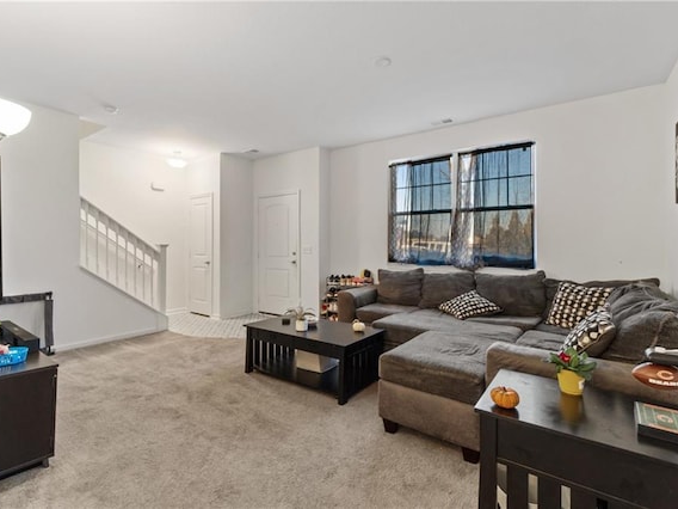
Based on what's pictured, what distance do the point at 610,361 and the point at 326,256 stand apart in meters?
3.93

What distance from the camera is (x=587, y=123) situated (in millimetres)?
3541

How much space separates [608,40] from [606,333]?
2092 millimetres

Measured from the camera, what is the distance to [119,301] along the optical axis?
4.21m

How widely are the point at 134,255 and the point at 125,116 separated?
193 cm

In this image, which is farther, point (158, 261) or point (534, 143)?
point (158, 261)

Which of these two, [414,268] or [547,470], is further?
[414,268]

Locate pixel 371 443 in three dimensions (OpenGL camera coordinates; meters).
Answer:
(0.19, -1.10, -2.08)

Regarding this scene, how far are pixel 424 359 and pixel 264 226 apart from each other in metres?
4.21

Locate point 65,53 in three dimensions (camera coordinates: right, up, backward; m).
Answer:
(-2.03, 1.49, -2.55)

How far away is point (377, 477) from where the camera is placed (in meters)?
1.78

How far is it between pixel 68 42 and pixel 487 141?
394 cm

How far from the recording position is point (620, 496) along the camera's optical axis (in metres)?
1.08

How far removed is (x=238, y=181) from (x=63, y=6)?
142 inches

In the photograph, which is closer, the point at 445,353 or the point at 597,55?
the point at 445,353

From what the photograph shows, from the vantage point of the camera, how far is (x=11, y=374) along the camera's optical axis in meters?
1.66

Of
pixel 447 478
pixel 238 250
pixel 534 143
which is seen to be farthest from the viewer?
pixel 238 250

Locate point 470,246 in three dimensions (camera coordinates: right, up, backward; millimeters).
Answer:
(1523, 91, -4183)

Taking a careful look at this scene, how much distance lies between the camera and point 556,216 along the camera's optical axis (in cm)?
373

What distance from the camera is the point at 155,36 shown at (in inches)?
93.2

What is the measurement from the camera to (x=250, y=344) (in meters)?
3.18

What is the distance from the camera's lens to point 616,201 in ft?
11.3

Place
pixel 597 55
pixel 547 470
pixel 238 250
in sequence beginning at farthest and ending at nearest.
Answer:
pixel 238 250 → pixel 597 55 → pixel 547 470
